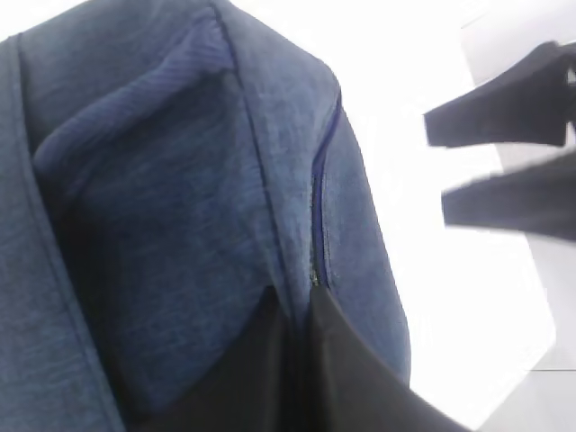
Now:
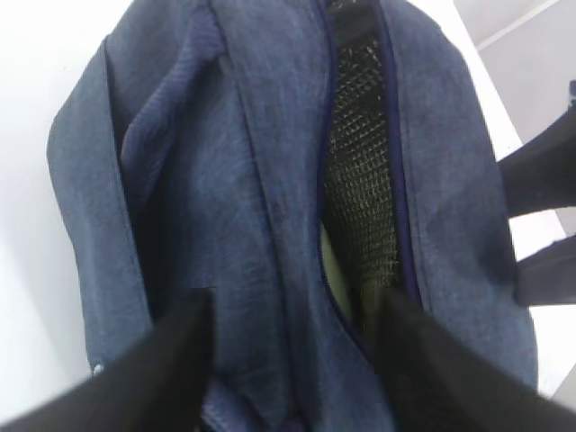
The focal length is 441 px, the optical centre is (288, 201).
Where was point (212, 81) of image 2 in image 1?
moved
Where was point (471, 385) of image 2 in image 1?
on the gripper
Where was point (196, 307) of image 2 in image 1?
on the gripper
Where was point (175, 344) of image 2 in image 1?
on the gripper
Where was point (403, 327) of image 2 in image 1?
on the gripper
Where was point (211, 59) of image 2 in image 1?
moved
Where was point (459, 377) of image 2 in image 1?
on the gripper
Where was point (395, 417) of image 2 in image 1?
on the gripper
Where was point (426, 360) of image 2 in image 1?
on the gripper
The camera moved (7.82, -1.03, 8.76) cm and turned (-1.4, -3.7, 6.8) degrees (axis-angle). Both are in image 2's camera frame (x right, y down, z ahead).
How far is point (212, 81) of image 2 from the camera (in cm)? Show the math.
In image 1: it moved, so can't triangulate
Estimated depth ≈ 11.1 cm
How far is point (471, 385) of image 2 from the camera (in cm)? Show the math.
In image 1: it moves with the camera, so can't triangulate
Estimated depth ≈ 7.3 cm
